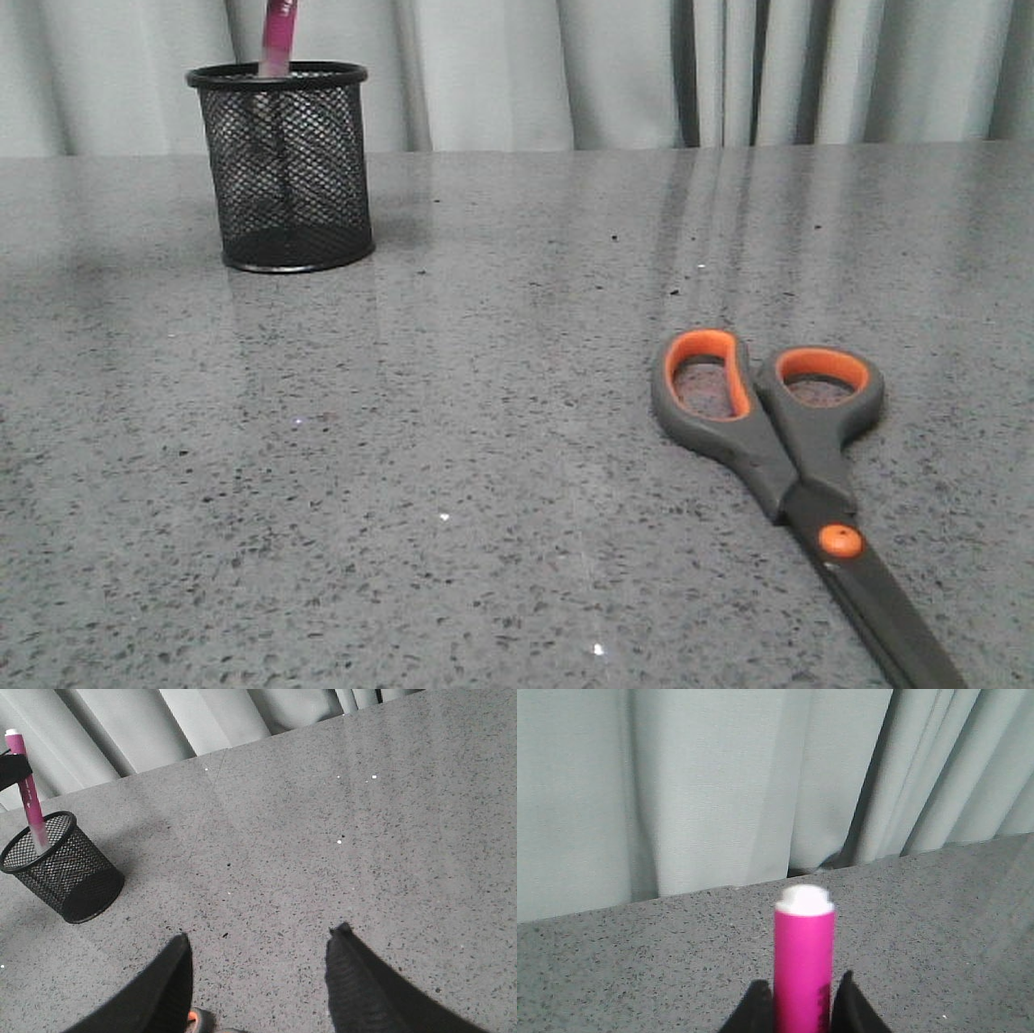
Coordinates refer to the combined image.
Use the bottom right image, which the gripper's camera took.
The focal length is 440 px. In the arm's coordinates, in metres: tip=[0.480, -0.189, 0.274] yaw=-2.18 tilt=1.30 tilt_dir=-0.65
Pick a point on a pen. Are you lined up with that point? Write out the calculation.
Pen: pixel (803, 960)
Where the gripper would land if lowered vertically: (804, 1013)
Gap right in the picture ≈ -0.005 m
Gap up in the picture ≈ -0.006 m (measured parallel to the ground, though from here the point appears above the landing spot)
Picture right, in the arm's axes = (cos(yaw), sin(yaw)) = (cos(-2.18), sin(-2.18)) = (-0.572, -0.820)
Picture up, in the arm's axes = (-sin(yaw), cos(yaw)) = (0.820, -0.572)
Move = gap right × picture right + gap up × picture up = -0.005 × (-0.572, -0.820) + (-0.006) × (0.820, -0.572) = (-0.002, 0.008) m
Goal = tip + move = (0.480, -0.189) + (-0.002, 0.008) = (0.478, -0.181) m
Length of the move = √((-0.002)² + 0.008²) = 0.008 m
Lined up (within 0.02 m)? 0.008 < 0.02, so yes
